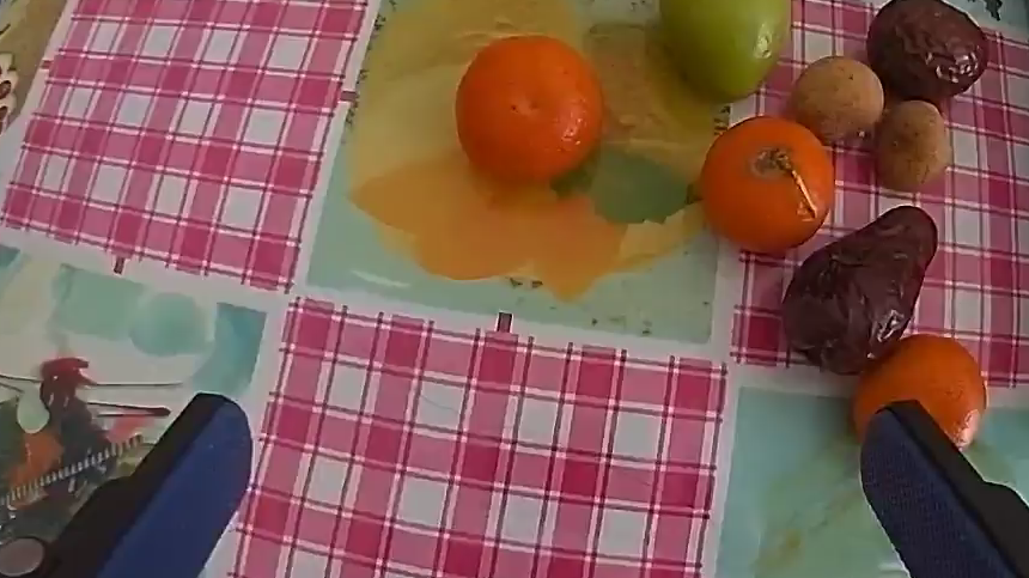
To pick up the orange located at (527,95), how wide is it across in centimeters? Roughly is fine. Just the number. 4
In this picture, how far from the camera is the dark wrinkled fruit located at (852,294) in centimeters? Roughly is fine. Just the number. 17
how far away is the orange located at (527,95) from the camera in this shot
Use centimeters. Roughly is fine. Just the number. 18
